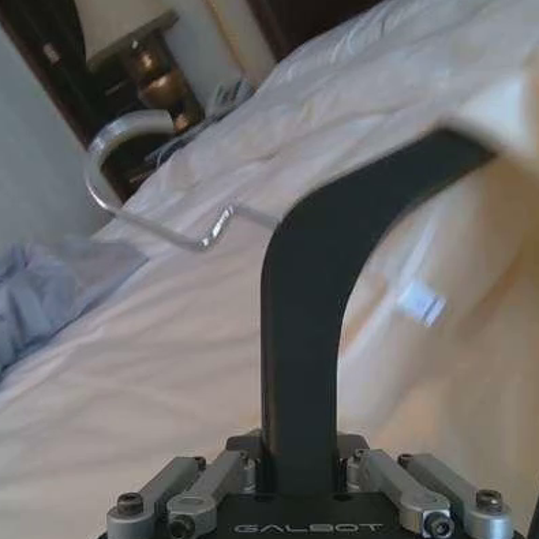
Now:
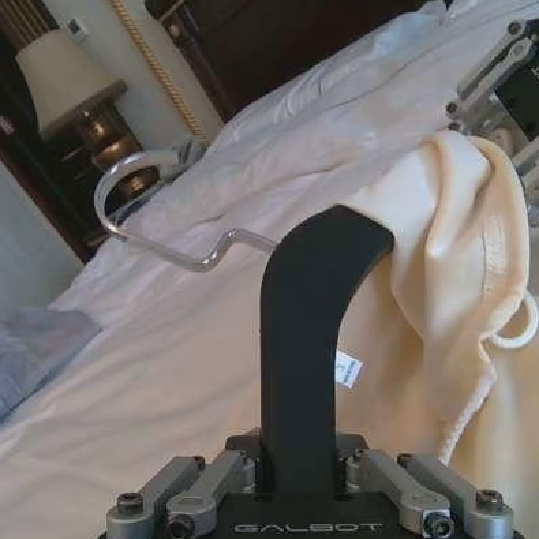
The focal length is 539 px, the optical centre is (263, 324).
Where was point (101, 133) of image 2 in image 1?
[149, 65]
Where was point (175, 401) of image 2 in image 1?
[230, 329]
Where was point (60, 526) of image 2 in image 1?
[114, 438]
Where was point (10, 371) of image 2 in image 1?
[57, 294]
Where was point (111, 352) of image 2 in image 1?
[160, 281]
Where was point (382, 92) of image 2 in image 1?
[460, 28]
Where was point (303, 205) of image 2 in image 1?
[367, 144]
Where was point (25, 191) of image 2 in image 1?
[67, 123]
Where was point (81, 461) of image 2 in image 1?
[133, 381]
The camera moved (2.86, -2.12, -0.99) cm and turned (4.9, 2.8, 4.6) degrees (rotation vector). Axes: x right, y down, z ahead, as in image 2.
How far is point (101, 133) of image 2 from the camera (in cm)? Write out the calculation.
Same point in image 1: (149, 65)
Lens distortion: small
Corrected for the turn = (149, 65) rotated by (-4.9, -2.8, -4.6) degrees = (108, 127)
Parallax in x = 108 − 101 = 7 px, too small to triangulate
Depth ≈ 232.6 cm
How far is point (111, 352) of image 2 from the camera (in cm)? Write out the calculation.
Same point in image 1: (160, 281)
Lens distortion: small
Corrected for the turn = (160, 281) rotated by (-4.9, -2.8, -4.6) degrees = (131, 336)
Parallax in x = 131 − 111 = 20 px
Pixels from centre = 131 − 263 = -132 px
Depth = (focal length × move right − pixels from centre × move ahead) / parallax = (539 × 2.86 − (-132) × (-0.99)) / 20 = (1541.54 − 130.68) / 20 = 1410.86 / 20 = 70.5 cm
